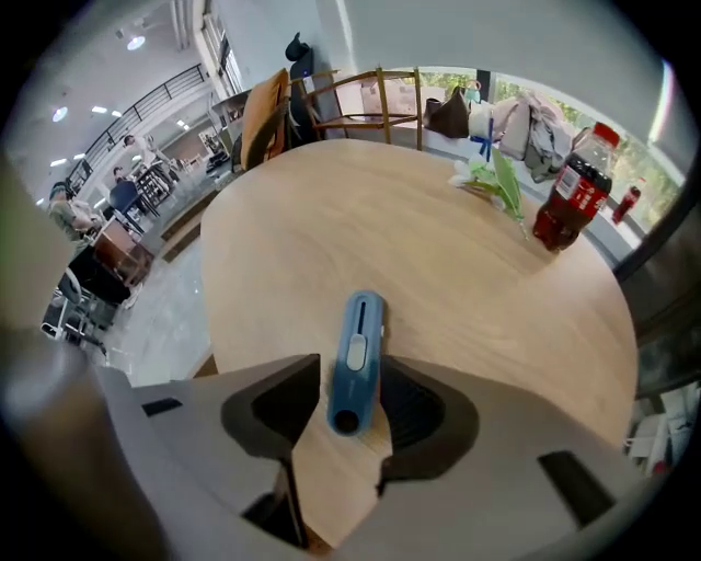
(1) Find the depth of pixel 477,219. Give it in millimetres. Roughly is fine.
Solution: 184 mm.
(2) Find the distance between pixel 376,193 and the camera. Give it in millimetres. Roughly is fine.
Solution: 243 mm.
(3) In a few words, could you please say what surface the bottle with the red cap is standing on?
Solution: A light wooden tabletop
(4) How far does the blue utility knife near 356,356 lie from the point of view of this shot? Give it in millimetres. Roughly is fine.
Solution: 119 mm.
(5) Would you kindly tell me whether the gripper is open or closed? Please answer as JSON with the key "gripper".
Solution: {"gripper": "open"}
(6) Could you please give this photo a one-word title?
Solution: Workspace
